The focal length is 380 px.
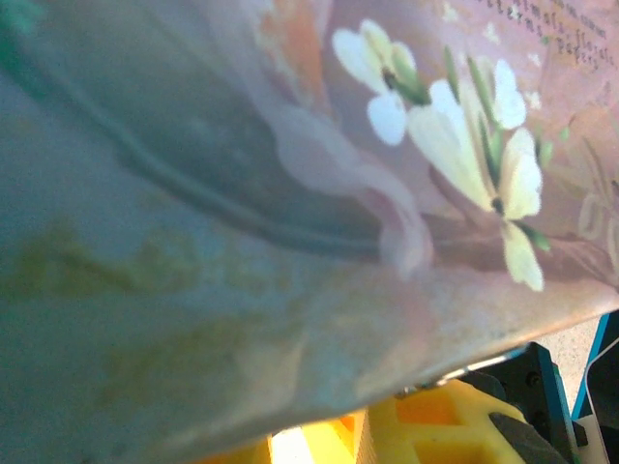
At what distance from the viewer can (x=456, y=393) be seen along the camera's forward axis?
6.8 centimetres

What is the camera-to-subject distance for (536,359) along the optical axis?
151mm

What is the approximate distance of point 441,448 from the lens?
56mm

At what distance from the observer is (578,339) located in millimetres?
480

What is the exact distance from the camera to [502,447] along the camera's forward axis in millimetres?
53

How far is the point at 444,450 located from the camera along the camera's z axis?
0.055 m

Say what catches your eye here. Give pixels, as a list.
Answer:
- pink illustrated tin [406, 145]
